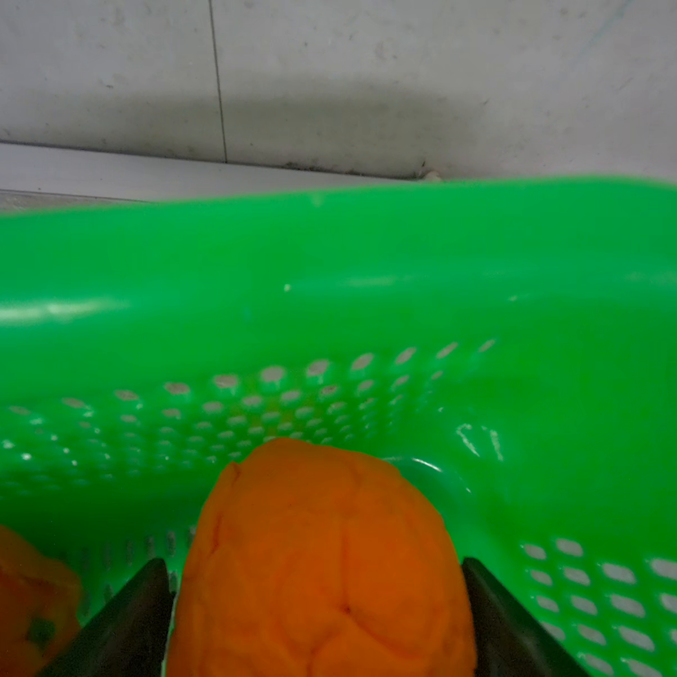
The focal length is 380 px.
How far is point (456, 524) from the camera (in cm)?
13.0
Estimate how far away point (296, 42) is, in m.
0.128
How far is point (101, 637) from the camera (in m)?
0.069
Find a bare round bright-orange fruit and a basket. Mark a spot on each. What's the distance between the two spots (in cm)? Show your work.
Bare round bright-orange fruit: pixel (325, 588), depth ≈ 6.6 cm
Basket: pixel (577, 304), depth ≈ 5.5 cm
Difference across the image ≈ 5.7 cm
Depth difference = 6.6 - 5.5 = 1.1 cm
Total distance = √(difference across the image² + depth difference²) = √(5.7² + 1.1²) = 5.8 cm
